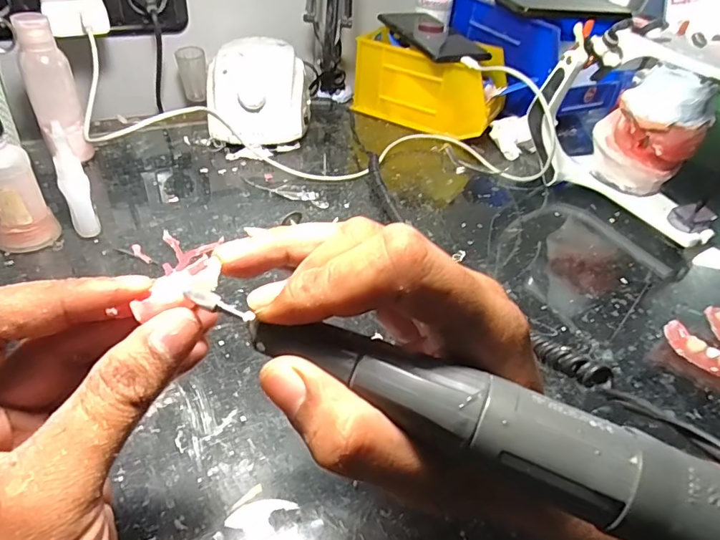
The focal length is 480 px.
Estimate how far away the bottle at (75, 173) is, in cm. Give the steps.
Edges: (51, 123), (95, 237)
Actual size ≈ 9.1 cm
Size in pixels = sqrt((95 - 51)^2 + (237 - 123)^2) = 122 px
Depth = focal length * actual size / size in pixels = 480 * 9.1 / 122 = 35.8 cm
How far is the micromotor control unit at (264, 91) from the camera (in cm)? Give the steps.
Edges: (258, 36), (258, 145)
Actual size ≈ 12.0 cm
Size in pixels = 145 - 36 = 109 px
Depth = focal length * actual size / size in pixels = 480 * 12.0 / 109 = 52.8 cm
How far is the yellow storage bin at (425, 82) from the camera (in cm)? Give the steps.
Edges: (355, 54), (500, 112)
Actual size ≈ 19.3 cm
Size in pixels = sqrt((500 - 355)^2 + (112 - 54)^2) = 156 px
Depth = focal length * actual size / size in pixels = 480 * 19.3 / 156 = 59.4 cm
